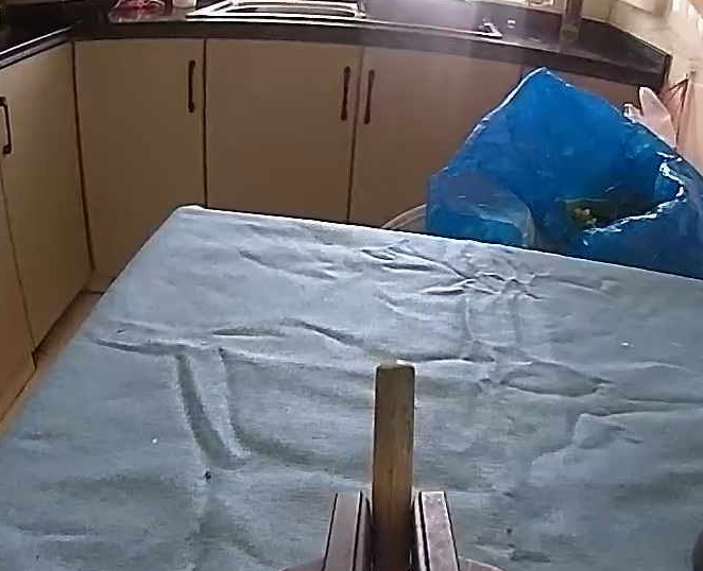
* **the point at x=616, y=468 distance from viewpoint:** 14.8in.
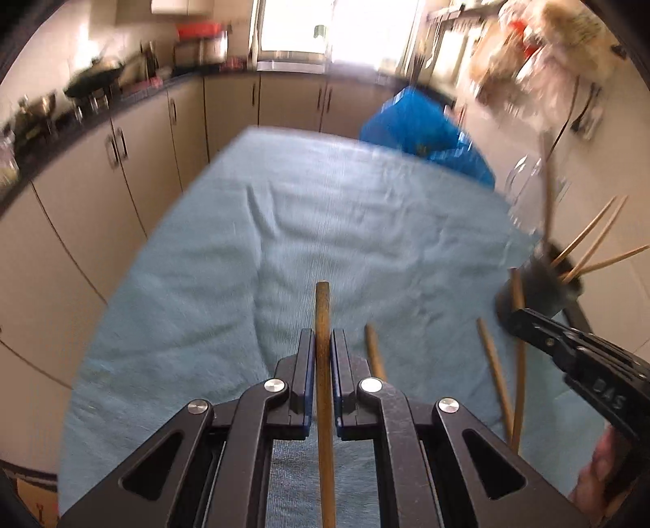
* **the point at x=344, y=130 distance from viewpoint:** 49.6in.
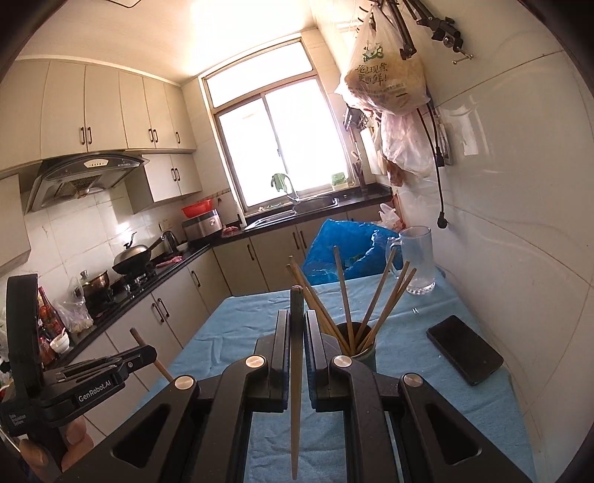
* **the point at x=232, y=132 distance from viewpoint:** 80.5in.
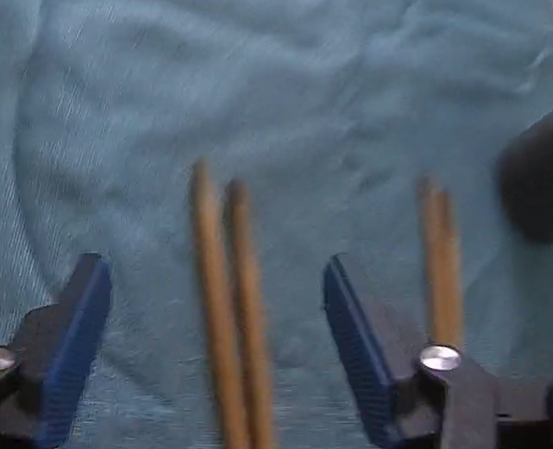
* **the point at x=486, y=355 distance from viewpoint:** 9.4in.
